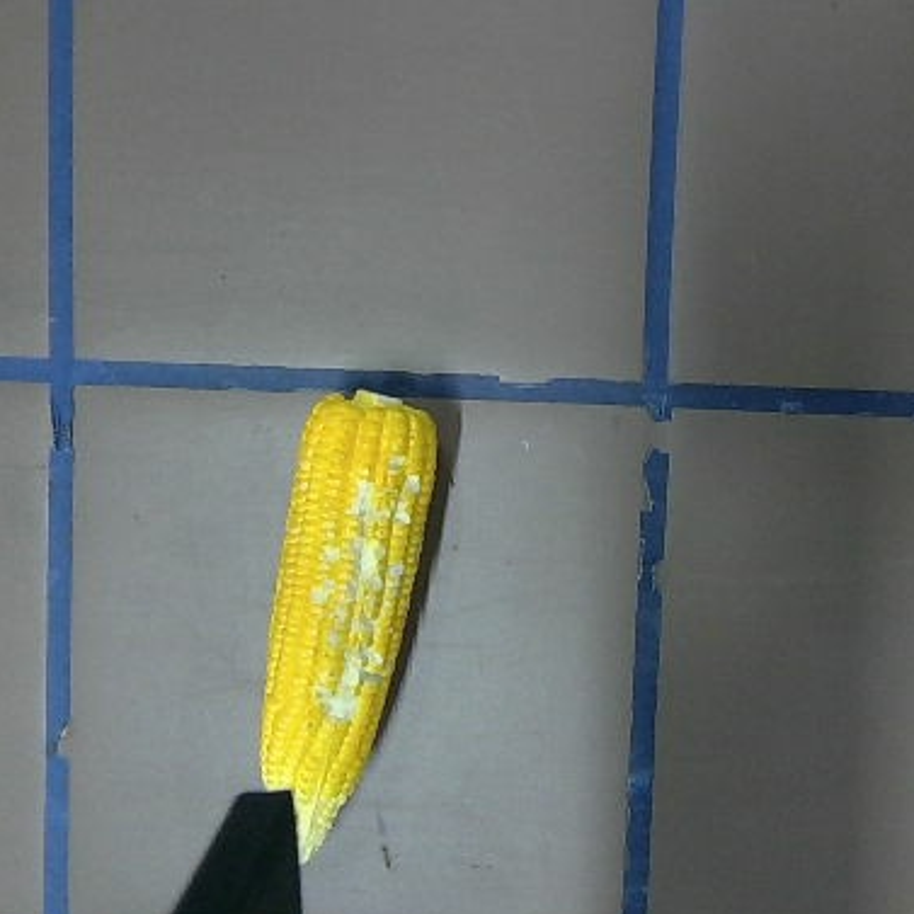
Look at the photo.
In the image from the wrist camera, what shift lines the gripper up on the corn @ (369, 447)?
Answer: 7.6 centimeters to the left and 1.8 centimeters up, roughly.
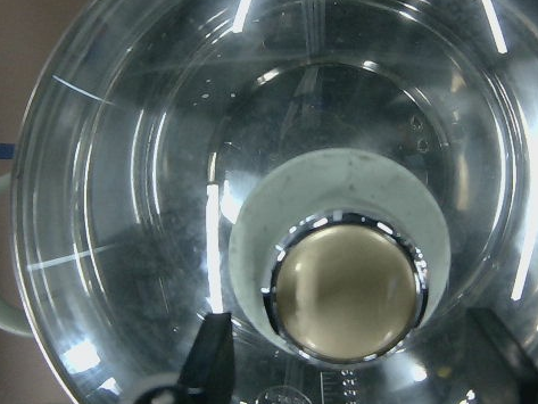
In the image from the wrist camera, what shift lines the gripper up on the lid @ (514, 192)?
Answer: 8.2 centimeters to the right and 2.8 centimeters up, roughly.
